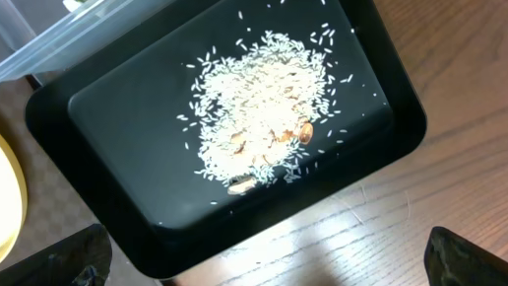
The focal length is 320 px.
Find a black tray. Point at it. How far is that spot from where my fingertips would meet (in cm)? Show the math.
Where the fingertips would meet: pixel (263, 254), depth ≈ 9.5 cm
Black tray: pixel (105, 127), depth ≈ 28.3 cm
Forward = object depth - fingertip depth = 28.3 - 9.5 = 18.8 cm
Right of the fingertips ≈ -14.0 cm
Down from the fingertips ≈ -4.3 cm
Straight-line distance = √(forward² + right² + down²) = √(18.8² + (-14.0)² + (-4.3)²) = 23.8 cm
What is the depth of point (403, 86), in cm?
24.8
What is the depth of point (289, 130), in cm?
28.1
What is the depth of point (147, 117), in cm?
28.0
